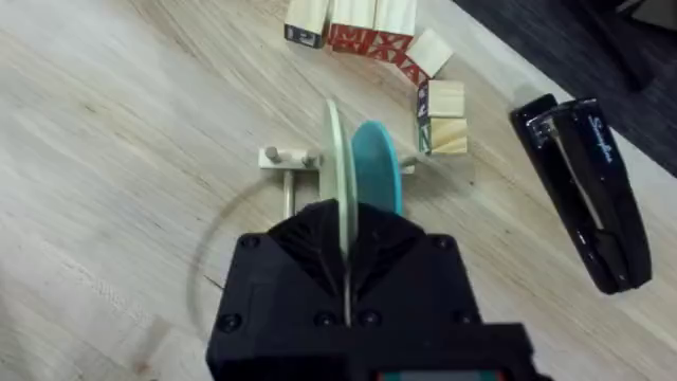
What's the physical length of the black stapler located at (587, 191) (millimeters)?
175 millimeters.
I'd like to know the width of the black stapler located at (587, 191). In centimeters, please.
6.4 centimeters.
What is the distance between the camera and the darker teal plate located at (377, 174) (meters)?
0.239 meters.
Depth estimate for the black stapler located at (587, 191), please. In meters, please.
0.313 meters.
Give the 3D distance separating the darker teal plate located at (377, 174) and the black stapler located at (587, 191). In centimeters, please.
19.2 centimeters.
